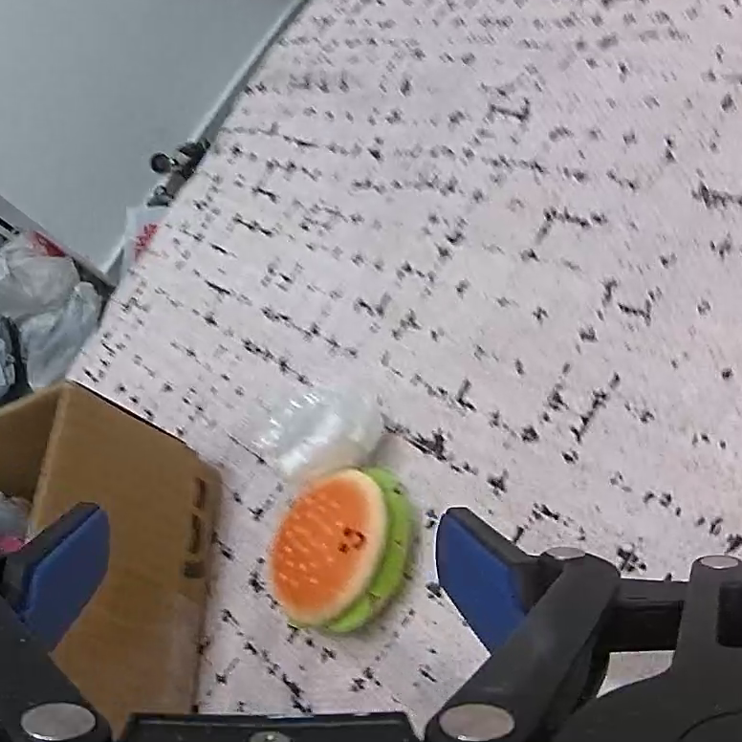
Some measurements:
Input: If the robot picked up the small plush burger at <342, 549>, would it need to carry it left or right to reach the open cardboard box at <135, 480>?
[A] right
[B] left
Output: [B] left
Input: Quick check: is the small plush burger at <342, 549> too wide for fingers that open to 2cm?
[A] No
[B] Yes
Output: [B] Yes
